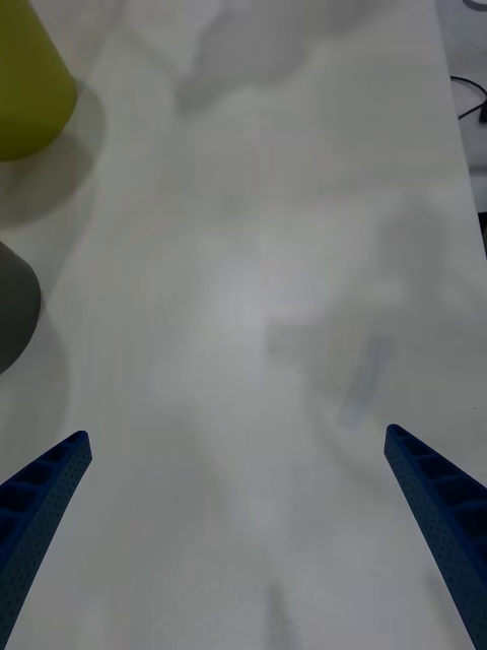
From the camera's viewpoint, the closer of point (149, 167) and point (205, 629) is point (205, 629).
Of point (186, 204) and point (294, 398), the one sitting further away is point (186, 204).
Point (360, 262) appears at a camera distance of 36.1 centimetres.
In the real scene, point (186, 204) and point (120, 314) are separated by 13.4 centimetres, point to point.
